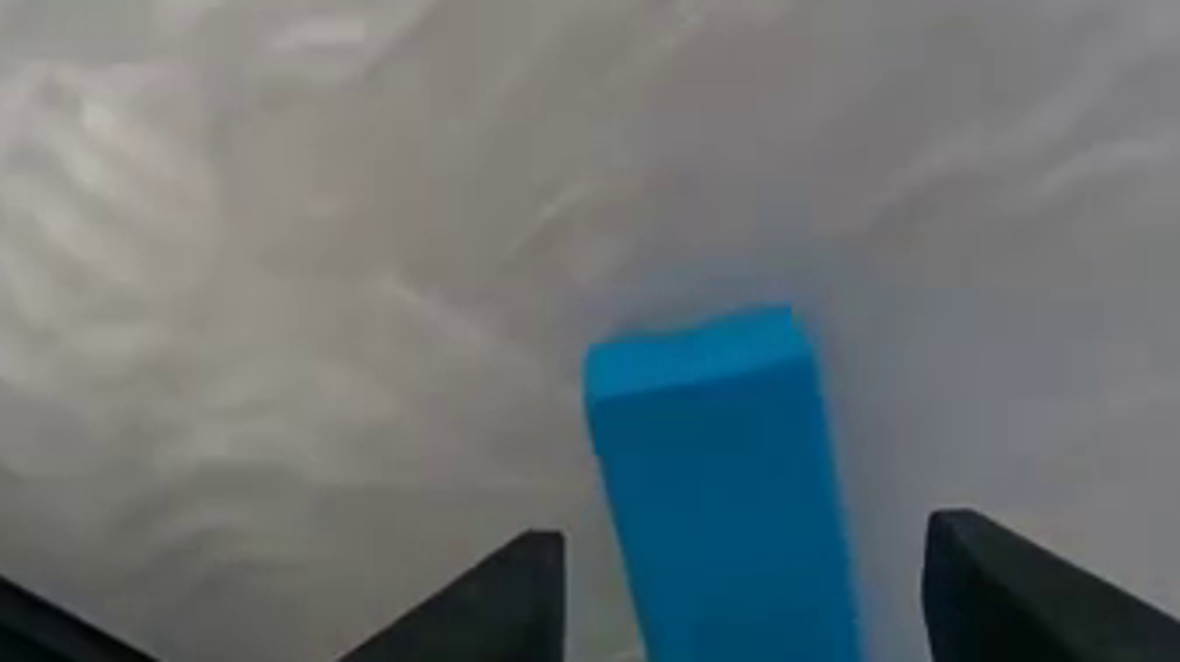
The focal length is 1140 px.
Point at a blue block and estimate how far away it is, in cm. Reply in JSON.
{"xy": [709, 429], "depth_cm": 11.4}
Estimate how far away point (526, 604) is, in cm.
8.3
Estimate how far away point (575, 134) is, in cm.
11.9
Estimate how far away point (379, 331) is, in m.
0.129
